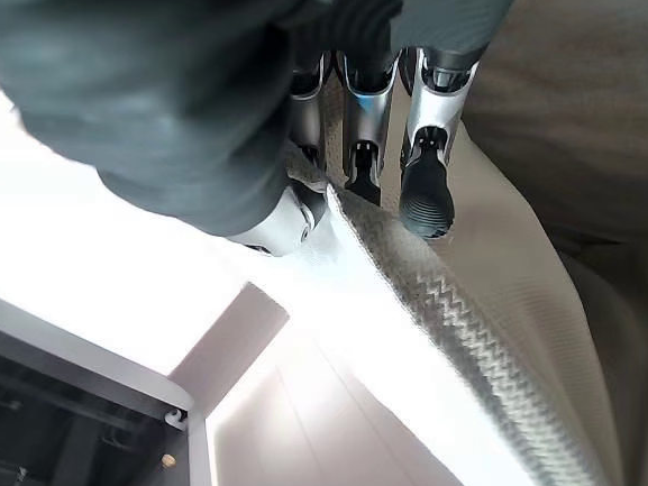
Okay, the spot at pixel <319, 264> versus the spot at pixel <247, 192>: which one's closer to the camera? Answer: The spot at pixel <247, 192>
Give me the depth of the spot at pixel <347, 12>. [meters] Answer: ~0.068 metres
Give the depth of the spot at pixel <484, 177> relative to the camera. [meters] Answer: ~0.183 metres
